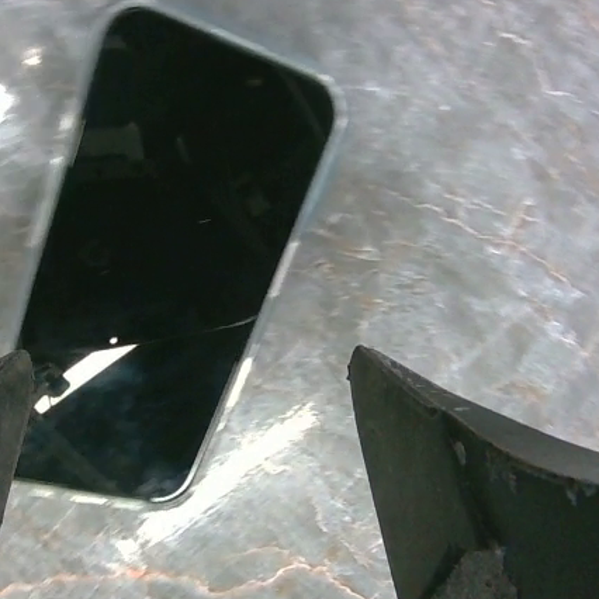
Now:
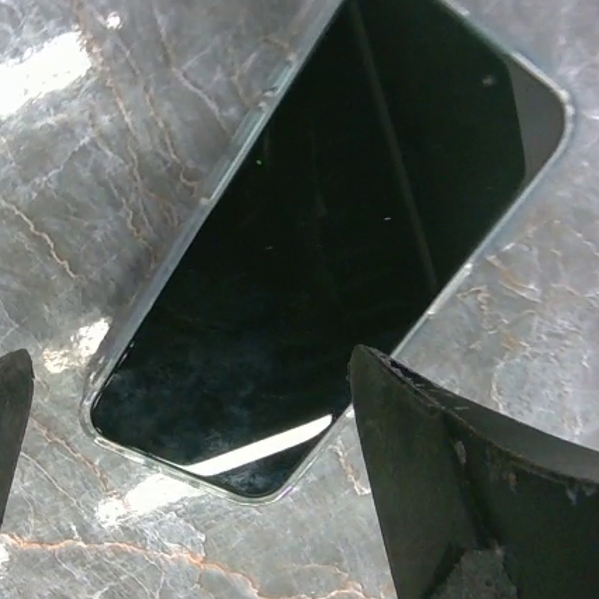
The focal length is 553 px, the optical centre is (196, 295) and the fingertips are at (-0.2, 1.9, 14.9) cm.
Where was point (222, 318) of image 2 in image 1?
[83, 344]
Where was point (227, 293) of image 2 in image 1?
[80, 321]
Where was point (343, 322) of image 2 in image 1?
[193, 322]
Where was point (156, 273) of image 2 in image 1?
[13, 317]
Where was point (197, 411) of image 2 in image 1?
[88, 435]
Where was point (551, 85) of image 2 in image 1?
[313, 72]
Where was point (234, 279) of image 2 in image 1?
[82, 306]
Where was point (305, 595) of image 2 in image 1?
[254, 580]
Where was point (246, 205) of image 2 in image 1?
[74, 238]
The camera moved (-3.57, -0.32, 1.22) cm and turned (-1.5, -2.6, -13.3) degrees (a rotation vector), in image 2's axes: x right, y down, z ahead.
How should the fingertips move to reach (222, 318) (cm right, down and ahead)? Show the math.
Same point in image 1: (83, 344)
Lens distortion: small
Corrected for the turn = (83, 344) rotated by (1.5, 2.6, 13.3) degrees = (102, 305)
Shift in x = 102 - 222 = -120 px
Pixels from centre = 102 - 196 = -94 px
Depth = (focal length * move right - pixels from centre * move ahead) / shift = (553 * (-3.57) - (-94) * 1.22) / (-120) = (-1974.21 - (-114.68)) / (-120) = -1859.53 / (-120) = 15.5 cm
Right of the camera = (x - centre x) * depth / focal length = (222 - 196) * 15.5 / 553 = 0.7 cm
Down from the camera = (y - centre y) * depth / focal length = (318 - 295) * 15.5 / 553 = 0.6 cm
Offset = (right, down, depth) - fingertips = (0.7, 0.6, 15.5) - (-0.2, 1.9, 14.9) = (0.9, -1.3, 0.6) cm
Between the fingers? maybe
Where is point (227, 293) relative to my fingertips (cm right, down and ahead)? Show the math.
Same point in image 1: (80, 321)
Lens distortion: small
Corrected for the turn = (80, 321) rotated by (1.5, 2.6, 13.3) degrees = (105, 282)
Shift in x = 105 - 227 = -122 px
Pixels from centre = 105 - 196 = -91 px
Depth = (focal length * move right - pixels from centre * move ahead) / shift = (553 * (-3.57) - (-91) * 1.22) / (-122) = (-1974.21 - (-111.02)) / (-122) = -1863.19 / (-122) = 15.3 cm
Right of the camera = (x - centre x) * depth / focal length = (227 - 196) * 15.3 / 553 = 0.9 cm
Down from the camera = (y - centre y) * depth / focal length = (293 - 295) * 15.3 / 553 = -0.1 cm
Offset = (right, down, depth) - fingertips = (0.9, -0.1, 15.3) - (-0.2, 1.9, 14.9) = (1.1, -2.0, 0.4) cm
Between the fingers? no
